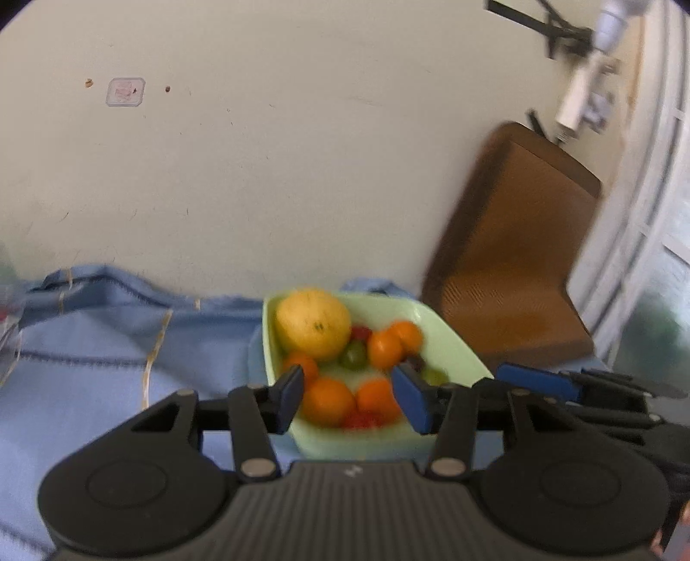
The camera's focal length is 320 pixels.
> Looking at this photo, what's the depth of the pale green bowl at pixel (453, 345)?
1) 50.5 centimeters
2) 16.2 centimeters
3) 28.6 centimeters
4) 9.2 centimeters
3
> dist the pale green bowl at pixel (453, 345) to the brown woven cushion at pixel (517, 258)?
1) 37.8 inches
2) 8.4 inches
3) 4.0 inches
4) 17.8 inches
2
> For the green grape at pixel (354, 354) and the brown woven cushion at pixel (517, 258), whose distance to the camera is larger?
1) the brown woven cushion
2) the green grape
1
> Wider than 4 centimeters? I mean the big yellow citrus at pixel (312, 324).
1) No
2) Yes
2
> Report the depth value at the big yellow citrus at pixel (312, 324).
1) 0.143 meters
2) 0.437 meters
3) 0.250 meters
3
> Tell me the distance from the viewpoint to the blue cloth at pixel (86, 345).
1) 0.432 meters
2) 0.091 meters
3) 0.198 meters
3
